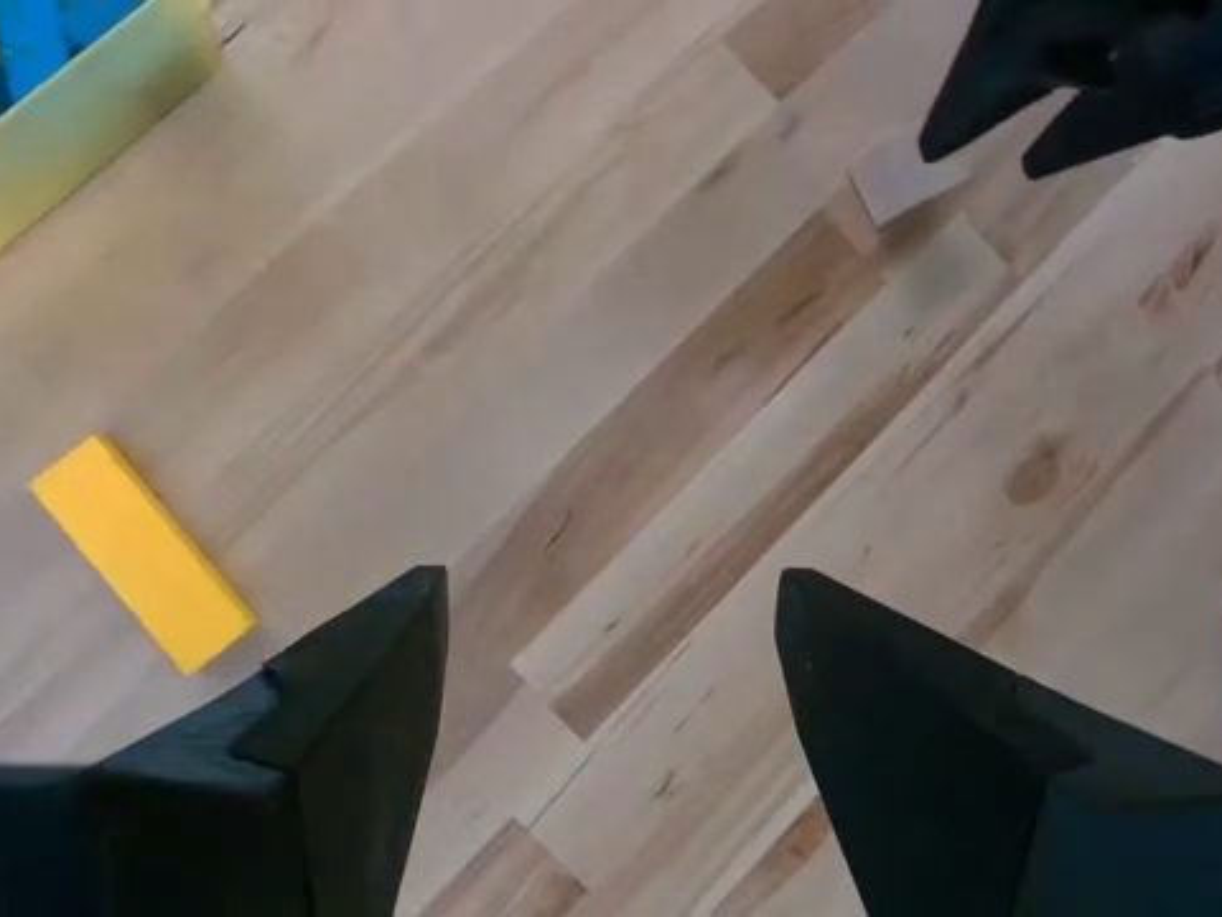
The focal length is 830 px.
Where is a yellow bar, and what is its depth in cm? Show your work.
Location: (141, 551)
Opposite edges: (63, 457), (224, 651)
Size in the image = sqrt((224 - 63)^2 + (651 - 457)^2) = 252 px
True size: about 9.0 cm
Depth = focal length * true size / size in the image = 830 * 9.0 / 252 = 29.6 cm
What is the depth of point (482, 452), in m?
0.327
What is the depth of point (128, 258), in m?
0.310
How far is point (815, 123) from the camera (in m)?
0.354
